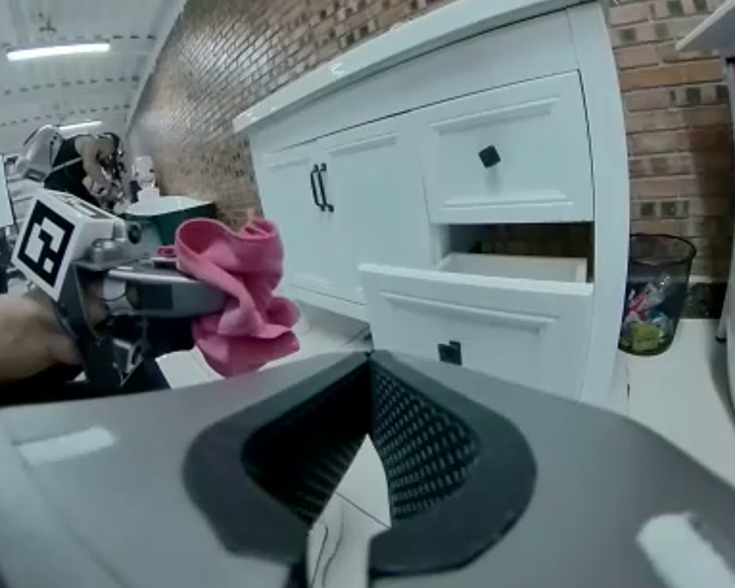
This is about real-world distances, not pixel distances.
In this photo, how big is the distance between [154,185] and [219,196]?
8.607ft

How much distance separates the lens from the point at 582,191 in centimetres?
35.0

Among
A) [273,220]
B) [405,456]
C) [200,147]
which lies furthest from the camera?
[200,147]

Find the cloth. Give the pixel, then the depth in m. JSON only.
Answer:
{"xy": [233, 293], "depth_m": 0.187}

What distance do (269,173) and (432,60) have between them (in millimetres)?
633

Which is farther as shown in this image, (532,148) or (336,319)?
(336,319)

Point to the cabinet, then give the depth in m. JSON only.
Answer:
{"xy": [425, 164], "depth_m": 0.495}

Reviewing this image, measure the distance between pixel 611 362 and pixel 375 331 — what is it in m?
0.416

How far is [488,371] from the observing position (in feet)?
1.173

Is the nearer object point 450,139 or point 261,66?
point 450,139

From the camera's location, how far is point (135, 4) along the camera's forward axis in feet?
5.577

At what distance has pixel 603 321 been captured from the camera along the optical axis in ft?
1.350

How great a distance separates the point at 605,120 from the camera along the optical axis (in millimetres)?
279

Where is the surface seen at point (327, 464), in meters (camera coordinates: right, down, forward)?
(-0.013, 0.059, 0.098)

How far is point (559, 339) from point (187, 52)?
3465 millimetres

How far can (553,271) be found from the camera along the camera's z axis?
459 millimetres

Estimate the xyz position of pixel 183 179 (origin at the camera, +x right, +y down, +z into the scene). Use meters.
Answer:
(-2.217, -1.244, 2.905)

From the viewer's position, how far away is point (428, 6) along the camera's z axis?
64.2 cm

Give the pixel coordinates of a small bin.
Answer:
(645, 293)

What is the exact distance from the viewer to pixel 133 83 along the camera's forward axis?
333.9 centimetres
